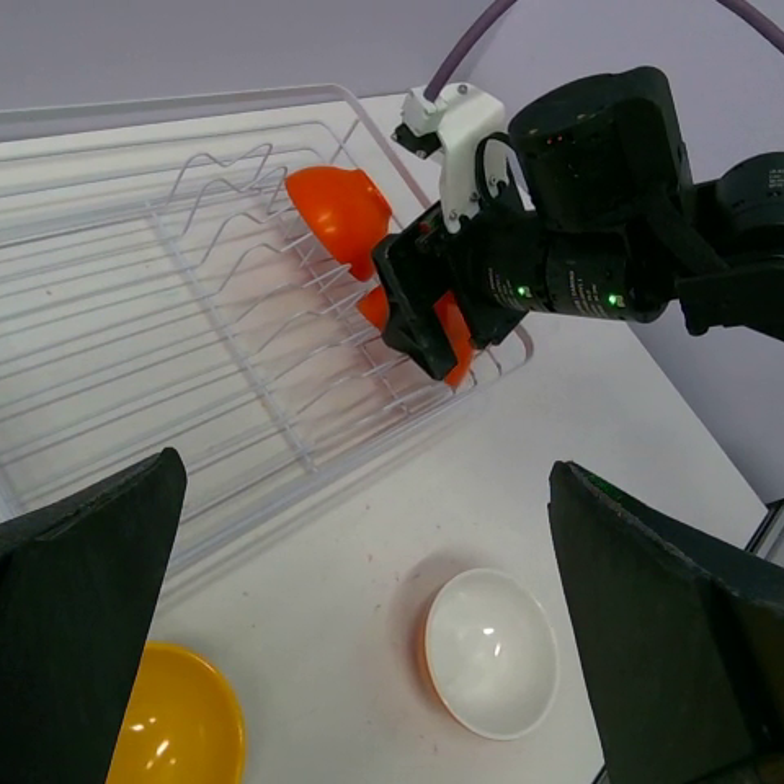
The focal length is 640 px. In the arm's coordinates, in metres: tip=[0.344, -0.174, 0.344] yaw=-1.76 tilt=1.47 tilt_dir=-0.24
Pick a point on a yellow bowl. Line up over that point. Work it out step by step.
Yellow bowl: at (172, 721)
Spot straight below the gripper: (165, 662)
Error right in the image ~ 0.013 m
Error up in the image ~ -0.026 m
Image right, in the arm's axes = (cos(yaw), sin(yaw)) = (cos(-1.76), sin(-1.76)) = (-0.188, -0.982)
Image up, in the arm's axes = (-sin(yaw), cos(yaw)) = (0.982, -0.188)
Move = error right * image right + error up * image up = 0.013 * (-0.188, -0.982) + (-0.026) * (0.982, -0.188) = (-0.028, -0.008) m
Goal = tip + move = (0.344, -0.174) + (-0.028, -0.008) = (0.316, -0.182) m
Distance to move = sqrt((-0.028)**2 + (-0.008)**2) = 0.029 m
Lined up before the move (within 0.02 m)? 0.029 >= 0.02, so no
